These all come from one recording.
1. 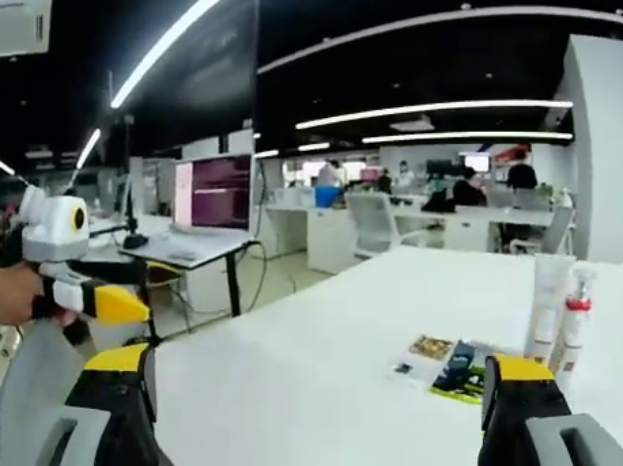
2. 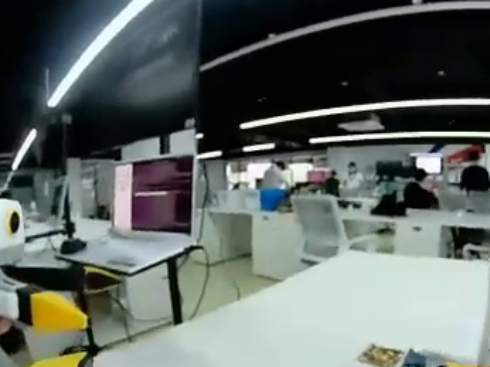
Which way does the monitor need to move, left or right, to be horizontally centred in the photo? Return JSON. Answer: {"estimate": "right"}
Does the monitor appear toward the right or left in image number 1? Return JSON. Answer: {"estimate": "left"}
